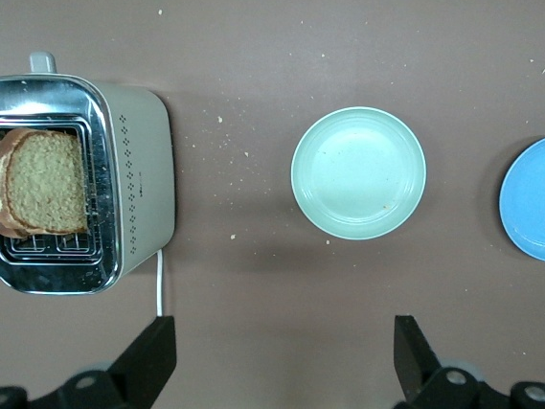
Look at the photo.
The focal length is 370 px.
If an object sitting exactly at the photo's centre swapped places with the toaster, which way would that object move, right or left? Answer: Left.
If someone said the camera shows the toaster on the gripper's left, would you agree or disagree? Answer: Agree.
